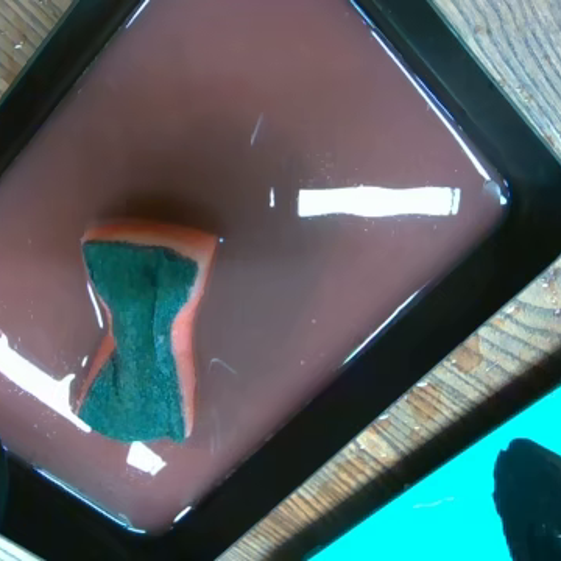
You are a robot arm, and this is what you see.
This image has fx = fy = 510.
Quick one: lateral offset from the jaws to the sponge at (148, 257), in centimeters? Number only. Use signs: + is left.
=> +3.9
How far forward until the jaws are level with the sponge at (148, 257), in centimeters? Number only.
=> 10.7
